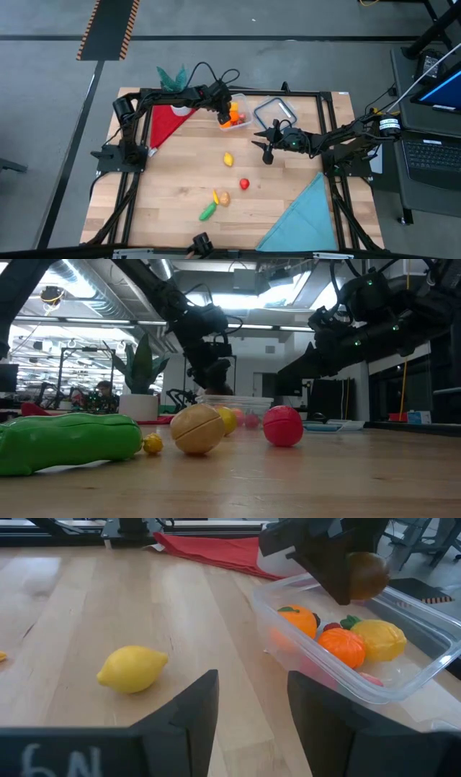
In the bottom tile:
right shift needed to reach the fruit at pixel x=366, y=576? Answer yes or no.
yes

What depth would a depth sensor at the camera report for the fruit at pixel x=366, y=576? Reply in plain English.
9.3 in from the camera.

